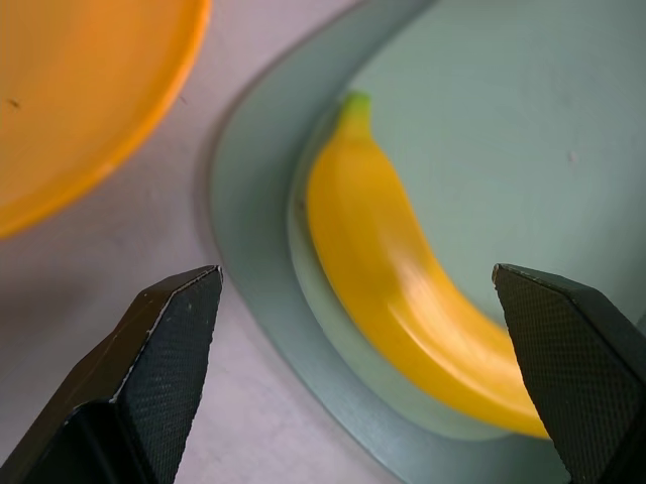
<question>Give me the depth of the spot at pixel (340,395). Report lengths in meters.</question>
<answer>~0.144m</answer>
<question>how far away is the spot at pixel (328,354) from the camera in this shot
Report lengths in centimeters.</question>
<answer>~14.3cm</answer>
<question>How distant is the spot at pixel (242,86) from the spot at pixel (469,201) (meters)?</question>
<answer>~0.104m</answer>
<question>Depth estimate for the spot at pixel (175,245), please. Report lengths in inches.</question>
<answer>~5.3in</answer>
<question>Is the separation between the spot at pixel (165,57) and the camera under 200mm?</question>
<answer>yes</answer>
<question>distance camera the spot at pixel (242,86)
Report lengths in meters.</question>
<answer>~0.144m</answer>
